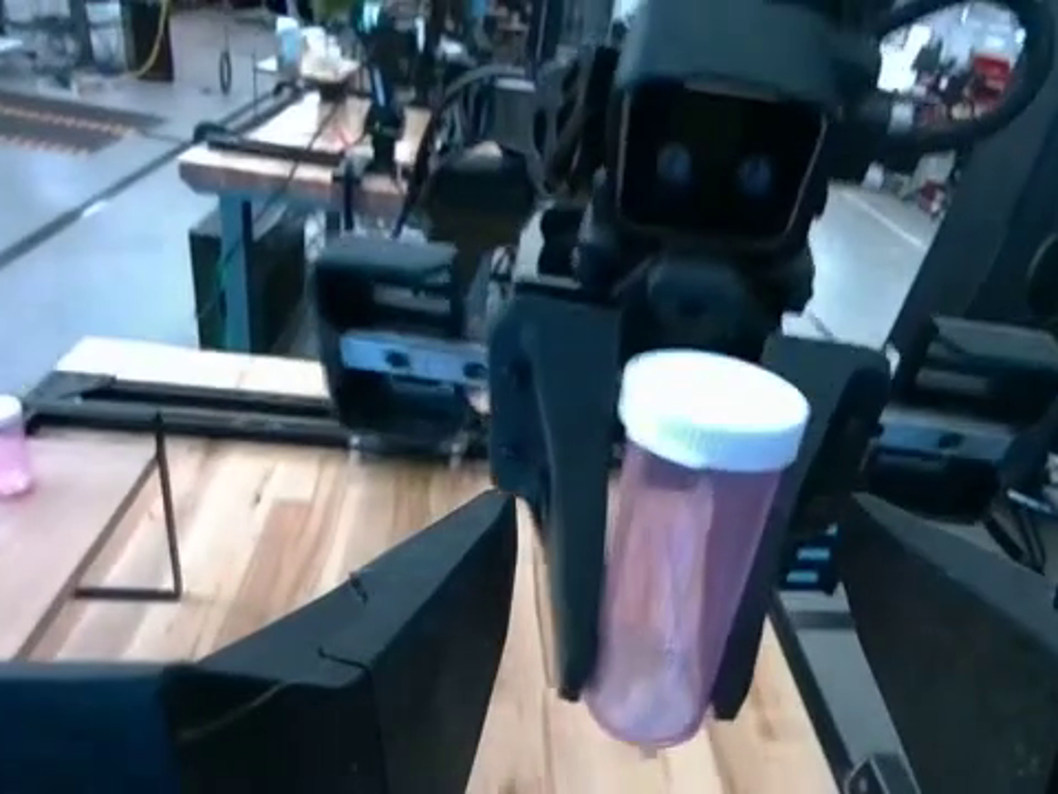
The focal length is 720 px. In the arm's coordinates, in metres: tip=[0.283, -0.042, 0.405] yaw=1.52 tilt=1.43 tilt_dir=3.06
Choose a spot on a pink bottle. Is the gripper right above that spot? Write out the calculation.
Pink bottle: pixel (713, 411)
Going straight down, the gripper lands at: (692, 527)
Offset right in the image ≈ -0.002 m
Offset up in the image ≈ -0.002 m
Image right, in the arm's axes = (cos(yaw), sin(yaw)) = (cos(1.52), sin(1.52)) = (0.051, 0.999)
Image up, in the arm's axes = (-sin(yaw), cos(yaw)) = (-0.999, 0.051)
Move = offset right × image right + offset up × image up = -0.002 × (0.051, 0.999) + (-0.002) × (-0.999, 0.051) = (0.002, -0.002) m
Target = tip + move = (0.283, -0.042) + (0.002, -0.002) = (0.285, -0.044) m
Length of the move = √(0.002² + (-0.002)²) = 0.003 m
Lined up (within 0.02 m)? 0.003 < 0.02, so yes
